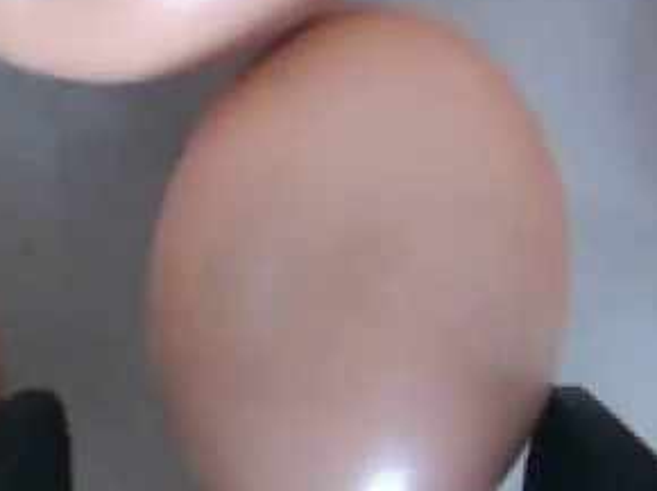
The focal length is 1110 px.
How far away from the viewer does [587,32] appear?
0.436 ft

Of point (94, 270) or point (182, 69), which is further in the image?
point (94, 270)

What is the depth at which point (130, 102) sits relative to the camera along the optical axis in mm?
134

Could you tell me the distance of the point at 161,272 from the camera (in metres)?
0.107

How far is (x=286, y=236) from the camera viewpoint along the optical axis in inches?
3.85

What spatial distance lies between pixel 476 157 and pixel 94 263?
0.191 feet

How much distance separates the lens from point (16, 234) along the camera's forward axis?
13.7 cm

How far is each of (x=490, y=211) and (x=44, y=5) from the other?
4.2cm

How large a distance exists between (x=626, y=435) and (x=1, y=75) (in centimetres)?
8.1

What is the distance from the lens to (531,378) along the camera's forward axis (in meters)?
0.104

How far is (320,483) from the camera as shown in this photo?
3.88 inches

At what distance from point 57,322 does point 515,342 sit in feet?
0.208

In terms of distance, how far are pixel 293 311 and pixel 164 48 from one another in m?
0.025

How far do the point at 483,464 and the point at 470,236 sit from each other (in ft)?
0.069

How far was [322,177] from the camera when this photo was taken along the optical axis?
0.098 m

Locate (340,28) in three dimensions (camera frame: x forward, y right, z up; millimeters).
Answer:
(105, 1, 21)

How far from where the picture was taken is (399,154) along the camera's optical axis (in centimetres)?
9.8

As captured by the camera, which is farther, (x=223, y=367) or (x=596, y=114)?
(x=596, y=114)

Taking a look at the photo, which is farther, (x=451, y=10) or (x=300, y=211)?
(x=451, y=10)

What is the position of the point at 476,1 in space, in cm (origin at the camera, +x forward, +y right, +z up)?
(13.2, 1.8, 2.9)

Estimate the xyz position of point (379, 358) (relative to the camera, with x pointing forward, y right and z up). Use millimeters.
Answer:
(97, 4, -10)
